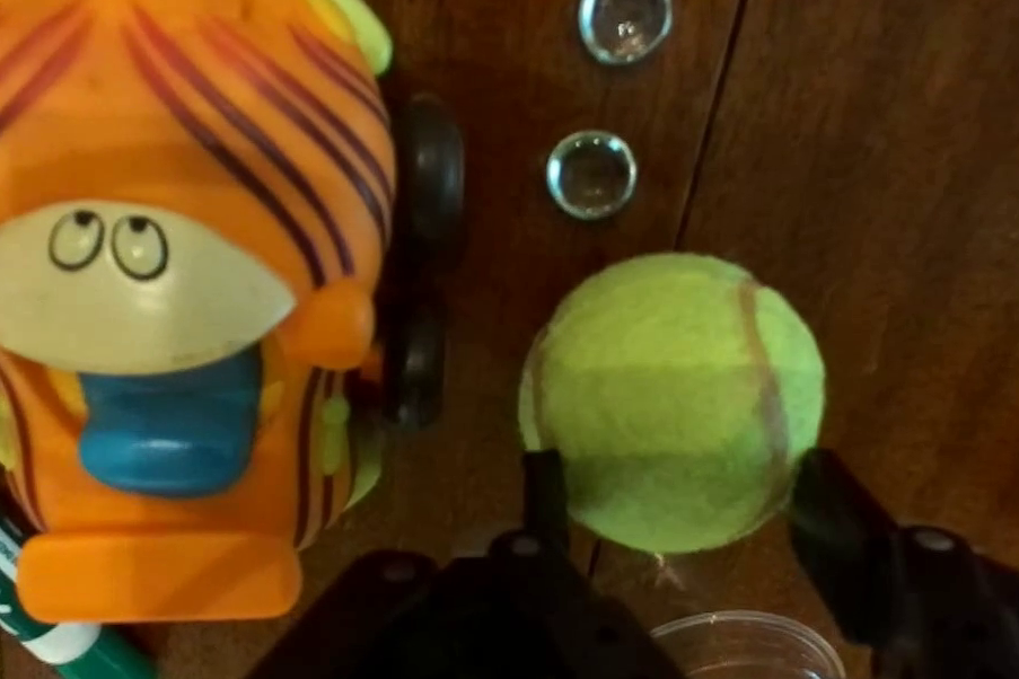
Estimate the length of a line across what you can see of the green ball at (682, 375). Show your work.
Physical size ≈ 5.7 cm
Endpoints: (599, 534), (740, 267)
Apparent size = √((740 - 599)² + (534 - 267)²) = 302 px
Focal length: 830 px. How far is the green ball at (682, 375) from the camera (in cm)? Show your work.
Distance = focal length × physical size / apparent size = 830 × 5.7 / 302 = 15.7 cm
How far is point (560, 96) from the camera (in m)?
0.173
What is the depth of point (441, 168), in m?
0.152
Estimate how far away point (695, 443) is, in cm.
14.6
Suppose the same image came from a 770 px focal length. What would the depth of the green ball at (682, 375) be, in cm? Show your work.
Distance = focal length × physical size / apparent size = 770 × 5.7 / 302 = 14.5 cm
